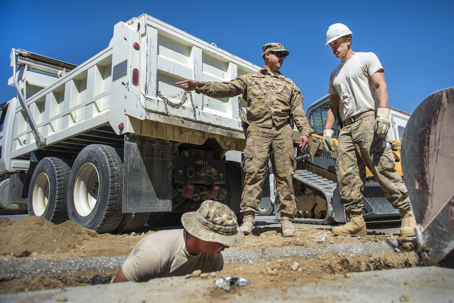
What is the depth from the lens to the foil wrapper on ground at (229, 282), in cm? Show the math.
Edge pixels: (215, 286), (248, 281)
Real size parallel to the image plane ≈ 16.9 cm
Size in the image = √((248 − 215)² + (286 − 281)²) = 33 px
Focal length ≈ 340 px
Depth = focal length × real size / size in the image = 340 × 16.9 / 33 = 174.1 cm
